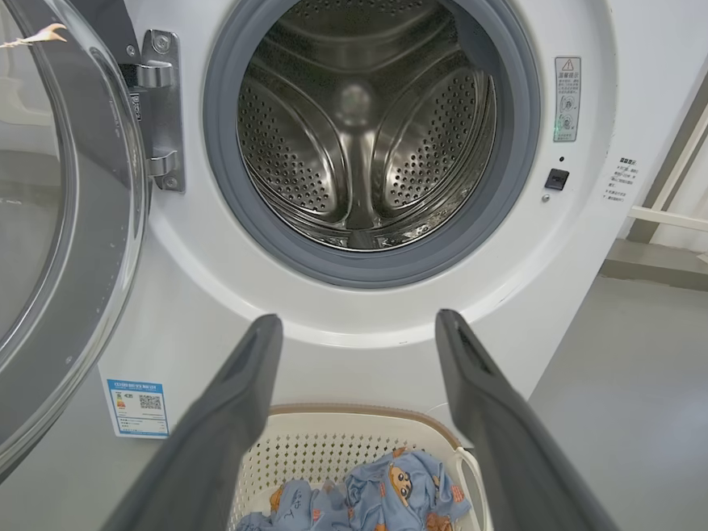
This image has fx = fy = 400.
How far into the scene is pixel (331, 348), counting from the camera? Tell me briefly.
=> About 48.2 centimetres.
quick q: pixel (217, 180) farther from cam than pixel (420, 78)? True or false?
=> false
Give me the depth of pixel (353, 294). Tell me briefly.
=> That's 46.6 centimetres.
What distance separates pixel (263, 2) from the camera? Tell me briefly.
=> I'd say 30.7 centimetres.
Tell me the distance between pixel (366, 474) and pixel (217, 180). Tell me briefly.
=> approx 39.2 centimetres
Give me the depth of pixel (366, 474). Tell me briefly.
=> About 50.8 centimetres from the camera.
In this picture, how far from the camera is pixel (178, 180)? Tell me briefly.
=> The camera is 36.6 centimetres from pixel (178, 180).
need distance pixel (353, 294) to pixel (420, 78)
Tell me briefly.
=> Close to 36.9 centimetres.
